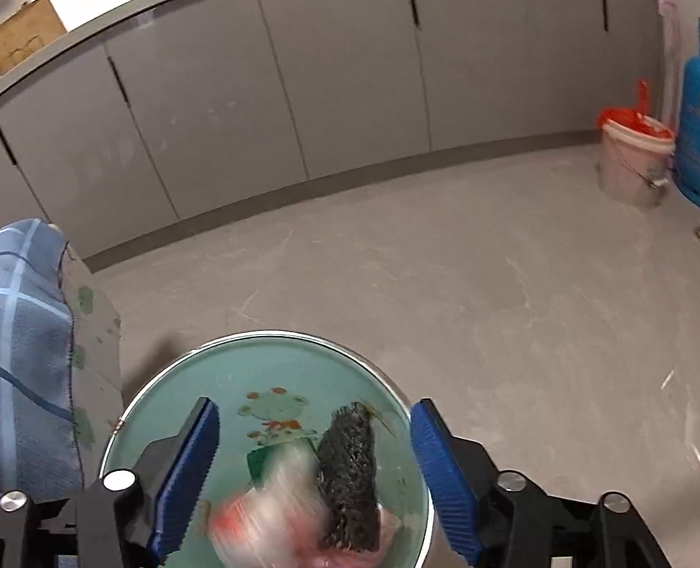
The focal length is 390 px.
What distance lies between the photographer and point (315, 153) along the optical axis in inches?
43.82

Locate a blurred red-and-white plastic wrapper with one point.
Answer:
(268, 519)

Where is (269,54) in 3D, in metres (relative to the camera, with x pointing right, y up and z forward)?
(-0.199, 0.618, 0.893)

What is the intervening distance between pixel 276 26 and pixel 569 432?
3.678ft

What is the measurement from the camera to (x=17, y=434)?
153 millimetres

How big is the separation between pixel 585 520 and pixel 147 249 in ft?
4.42

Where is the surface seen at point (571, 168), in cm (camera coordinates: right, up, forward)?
(79.0, 41.7, 117.3)

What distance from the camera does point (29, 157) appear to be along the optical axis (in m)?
0.83

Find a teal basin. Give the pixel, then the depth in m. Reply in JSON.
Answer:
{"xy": [374, 387], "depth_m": 0.228}

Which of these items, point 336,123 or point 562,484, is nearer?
point 562,484

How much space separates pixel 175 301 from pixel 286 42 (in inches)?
30.15

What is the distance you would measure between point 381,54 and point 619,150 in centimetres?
74.5

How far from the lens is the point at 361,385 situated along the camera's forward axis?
0.794 ft

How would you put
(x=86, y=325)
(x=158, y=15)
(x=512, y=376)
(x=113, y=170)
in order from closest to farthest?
1. (x=86, y=325)
2. (x=512, y=376)
3. (x=158, y=15)
4. (x=113, y=170)

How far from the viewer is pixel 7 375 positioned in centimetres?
17.6

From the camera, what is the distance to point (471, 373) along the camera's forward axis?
68.3 centimetres

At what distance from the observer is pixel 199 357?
0.26 m

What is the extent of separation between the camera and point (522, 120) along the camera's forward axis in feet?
3.86

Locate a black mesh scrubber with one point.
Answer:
[352,475]

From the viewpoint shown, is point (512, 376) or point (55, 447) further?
point (512, 376)
